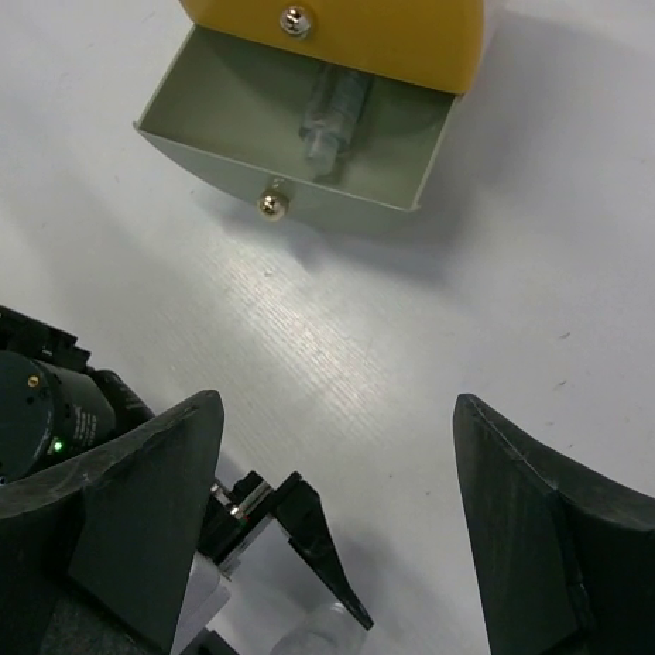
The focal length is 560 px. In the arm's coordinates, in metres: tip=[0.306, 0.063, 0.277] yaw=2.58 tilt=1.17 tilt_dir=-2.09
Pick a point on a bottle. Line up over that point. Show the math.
Bottle: pixel (321, 648)
Spot straight below the gripper: (393, 467)
Offset right in the picture ~ -0.035 m
Offset up in the picture ~ -0.100 m
Picture right, in the arm's axes = (cos(yaw), sin(yaw)) = (cos(2.58), sin(2.58)) = (-0.846, 0.533)
Picture up, in the arm's axes = (-sin(yaw), cos(yaw)) = (-0.533, -0.846)
Move = offset right * picture right + offset up * picture up = -0.035 * (-0.846, 0.533) + (-0.100) * (-0.533, -0.846) = (0.083, 0.066) m
Target = tip + move = (0.306, 0.063) + (0.083, 0.066) = (0.389, 0.129) m
Distance to move = sqrt(0.083**2 + 0.066**2) = 0.106 m
Already lined up (within 0.02 m)? 0.106 >= 0.02, so no
